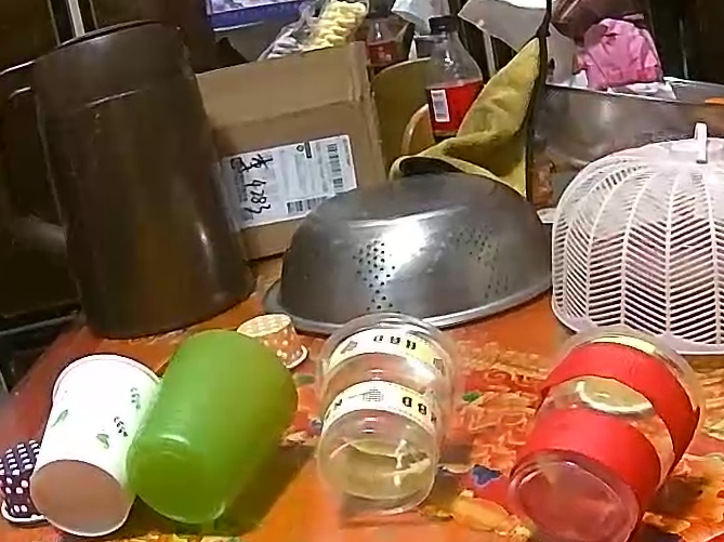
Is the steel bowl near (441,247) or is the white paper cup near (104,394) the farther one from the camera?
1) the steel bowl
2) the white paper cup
1
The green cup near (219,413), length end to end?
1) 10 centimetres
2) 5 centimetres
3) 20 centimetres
1
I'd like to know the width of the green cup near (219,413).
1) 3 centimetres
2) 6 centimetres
2
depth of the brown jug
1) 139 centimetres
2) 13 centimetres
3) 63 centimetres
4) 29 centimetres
3
